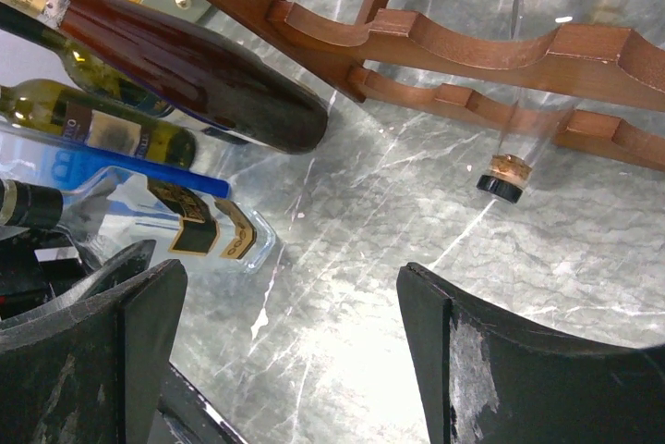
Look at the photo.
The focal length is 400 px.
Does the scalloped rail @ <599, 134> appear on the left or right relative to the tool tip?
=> right
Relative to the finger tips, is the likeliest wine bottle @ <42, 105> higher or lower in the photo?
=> higher
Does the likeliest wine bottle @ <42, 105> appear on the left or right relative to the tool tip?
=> left
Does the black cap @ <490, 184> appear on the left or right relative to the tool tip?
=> right
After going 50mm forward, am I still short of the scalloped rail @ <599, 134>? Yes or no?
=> yes
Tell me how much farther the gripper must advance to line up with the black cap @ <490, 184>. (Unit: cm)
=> 11.0cm
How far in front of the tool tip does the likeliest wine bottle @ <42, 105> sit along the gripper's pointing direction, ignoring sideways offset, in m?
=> 0.274m
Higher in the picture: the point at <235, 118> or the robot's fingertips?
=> the point at <235, 118>
